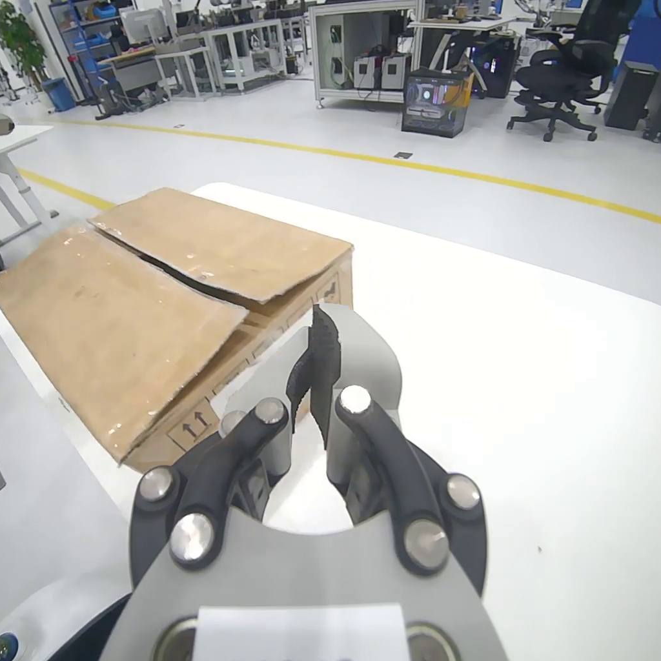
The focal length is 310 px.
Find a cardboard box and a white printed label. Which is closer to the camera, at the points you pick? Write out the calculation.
Cardboard box: pixel (145, 308), depth ≈ 24.8 cm
White printed label: pixel (332, 642), depth ≈ 4.7 cm
Depths: 4.7 < 24.8
Closer to the camera: white printed label
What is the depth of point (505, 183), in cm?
187.1
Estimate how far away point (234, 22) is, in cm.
372.6
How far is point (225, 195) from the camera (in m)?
0.75
